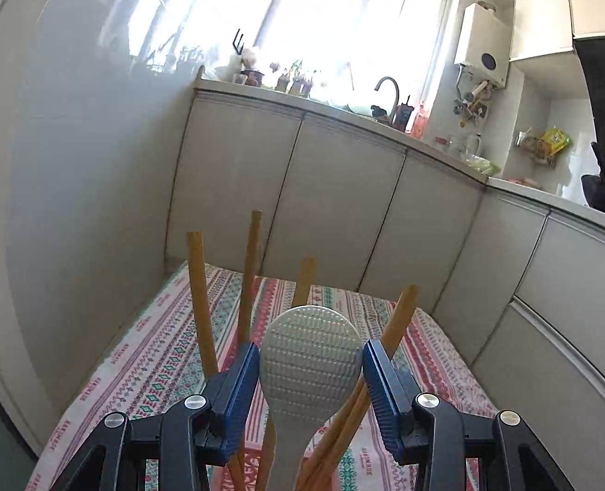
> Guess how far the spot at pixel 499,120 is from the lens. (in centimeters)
128.8 centimeters.
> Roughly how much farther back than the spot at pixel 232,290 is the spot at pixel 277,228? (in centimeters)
53.9 centimeters.
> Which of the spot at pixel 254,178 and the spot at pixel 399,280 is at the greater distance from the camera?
The spot at pixel 399,280.
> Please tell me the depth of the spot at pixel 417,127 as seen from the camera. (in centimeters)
150.9 centimeters.
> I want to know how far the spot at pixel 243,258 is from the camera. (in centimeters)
108.6 centimeters.
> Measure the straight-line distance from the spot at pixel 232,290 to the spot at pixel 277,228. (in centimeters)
55.9 centimeters.
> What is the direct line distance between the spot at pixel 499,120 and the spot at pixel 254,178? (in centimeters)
147.0 centimeters.
